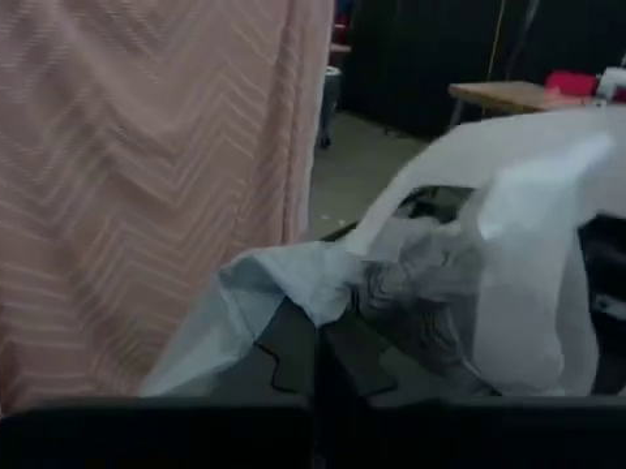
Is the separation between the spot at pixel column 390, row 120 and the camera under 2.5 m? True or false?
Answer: false
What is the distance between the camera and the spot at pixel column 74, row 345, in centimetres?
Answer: The spot at pixel column 74, row 345 sits about 107.1 cm away.
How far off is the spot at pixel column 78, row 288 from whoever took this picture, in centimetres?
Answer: It's 102.8 cm away.
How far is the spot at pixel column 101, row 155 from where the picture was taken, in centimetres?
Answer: That's 94.2 cm.
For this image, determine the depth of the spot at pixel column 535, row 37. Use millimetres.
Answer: Maybe 4305 mm.
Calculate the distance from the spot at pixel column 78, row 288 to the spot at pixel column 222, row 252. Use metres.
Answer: That's roughly 0.489 m.
